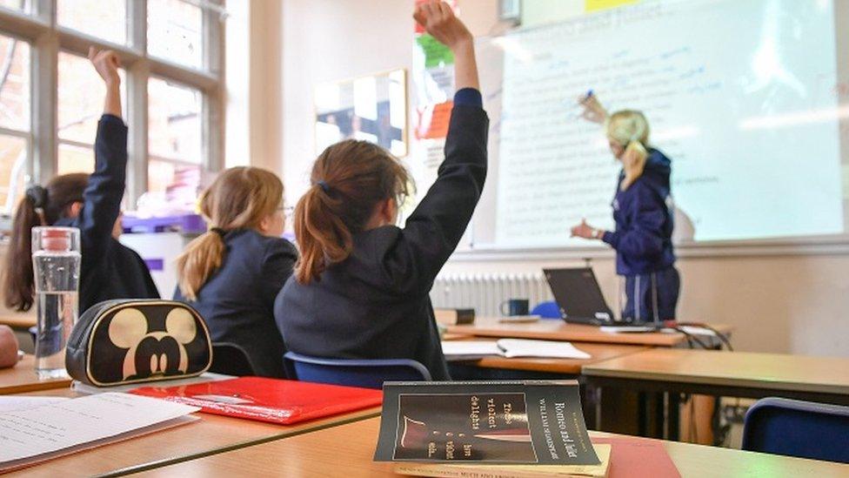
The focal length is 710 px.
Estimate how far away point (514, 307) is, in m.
2.990
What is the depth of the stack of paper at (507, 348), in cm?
183.7
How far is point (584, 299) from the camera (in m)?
2.662
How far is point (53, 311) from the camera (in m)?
1.287
